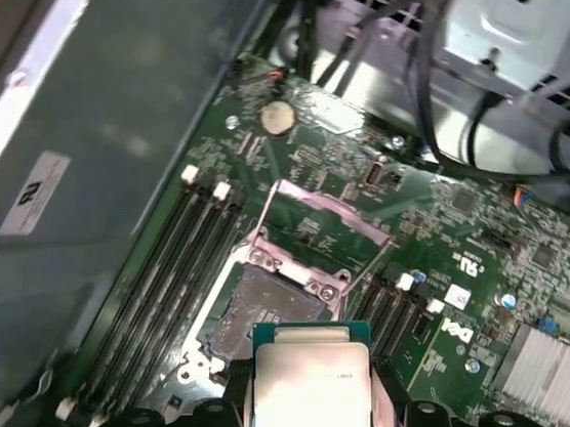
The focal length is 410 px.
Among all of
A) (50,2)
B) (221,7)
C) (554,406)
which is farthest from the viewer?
(554,406)

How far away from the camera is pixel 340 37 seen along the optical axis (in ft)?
0.876

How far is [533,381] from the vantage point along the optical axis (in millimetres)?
229

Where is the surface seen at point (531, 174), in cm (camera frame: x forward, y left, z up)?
(23.4, -14.4, 2.3)

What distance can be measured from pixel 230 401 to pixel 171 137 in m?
0.154

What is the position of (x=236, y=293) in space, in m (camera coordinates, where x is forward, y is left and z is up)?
(0.238, 0.028, -0.047)

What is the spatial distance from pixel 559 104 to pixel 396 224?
0.428 feet

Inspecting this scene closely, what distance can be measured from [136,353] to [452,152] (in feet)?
0.753

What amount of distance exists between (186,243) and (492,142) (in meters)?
0.203

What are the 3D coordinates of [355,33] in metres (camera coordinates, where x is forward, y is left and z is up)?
(0.261, -0.045, 0.116)

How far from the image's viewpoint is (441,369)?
0.786 feet

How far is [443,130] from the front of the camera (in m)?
0.260

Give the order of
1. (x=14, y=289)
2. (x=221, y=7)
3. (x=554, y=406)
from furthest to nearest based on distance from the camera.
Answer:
(x=554, y=406) → (x=221, y=7) → (x=14, y=289)

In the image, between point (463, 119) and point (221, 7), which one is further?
point (463, 119)

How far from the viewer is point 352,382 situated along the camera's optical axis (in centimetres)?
14.9

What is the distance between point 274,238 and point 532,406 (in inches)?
7.00

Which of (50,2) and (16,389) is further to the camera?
(16,389)

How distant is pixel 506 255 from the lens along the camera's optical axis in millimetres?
243

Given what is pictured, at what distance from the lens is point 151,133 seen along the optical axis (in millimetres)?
196

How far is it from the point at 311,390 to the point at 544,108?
0.235 meters

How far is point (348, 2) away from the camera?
261 millimetres

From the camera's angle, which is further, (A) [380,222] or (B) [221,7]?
(A) [380,222]

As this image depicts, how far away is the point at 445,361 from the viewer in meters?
0.240
